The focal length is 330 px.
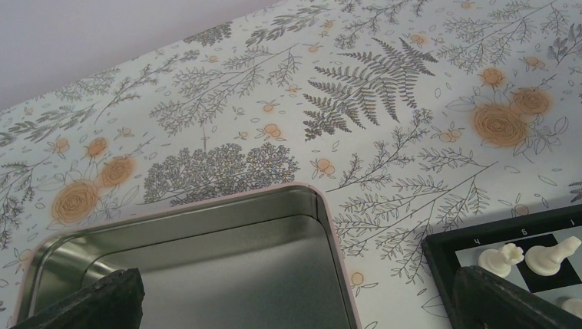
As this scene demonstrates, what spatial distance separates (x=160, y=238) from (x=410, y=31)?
312 millimetres

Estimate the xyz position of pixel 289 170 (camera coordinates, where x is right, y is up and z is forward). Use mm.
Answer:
(-2, -5, 275)

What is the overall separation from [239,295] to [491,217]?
0.618 ft

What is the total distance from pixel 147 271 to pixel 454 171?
0.25 meters

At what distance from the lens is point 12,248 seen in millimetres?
261

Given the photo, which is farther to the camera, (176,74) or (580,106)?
(176,74)

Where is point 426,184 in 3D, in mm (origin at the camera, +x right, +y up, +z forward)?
(105, -15, 257)

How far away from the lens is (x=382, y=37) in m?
0.35

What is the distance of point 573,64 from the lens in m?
0.30

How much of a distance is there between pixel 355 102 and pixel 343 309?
0.18 metres

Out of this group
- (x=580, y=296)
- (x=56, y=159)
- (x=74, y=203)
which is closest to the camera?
(x=580, y=296)

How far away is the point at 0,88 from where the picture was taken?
0.34 meters

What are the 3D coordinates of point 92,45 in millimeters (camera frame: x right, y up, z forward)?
(-209, 125, 347)

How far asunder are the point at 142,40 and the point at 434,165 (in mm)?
329

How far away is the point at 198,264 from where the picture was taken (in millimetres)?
241

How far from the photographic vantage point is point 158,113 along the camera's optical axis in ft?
1.05

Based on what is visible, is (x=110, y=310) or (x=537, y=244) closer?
(x=110, y=310)

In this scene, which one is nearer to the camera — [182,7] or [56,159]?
[56,159]

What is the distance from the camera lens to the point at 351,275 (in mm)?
227

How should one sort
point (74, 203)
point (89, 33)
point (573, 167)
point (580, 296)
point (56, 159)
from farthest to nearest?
point (89, 33), point (56, 159), point (74, 203), point (573, 167), point (580, 296)

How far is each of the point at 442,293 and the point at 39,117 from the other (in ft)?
1.29

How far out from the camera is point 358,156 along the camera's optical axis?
0.28 meters

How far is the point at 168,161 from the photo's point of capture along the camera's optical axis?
291 millimetres
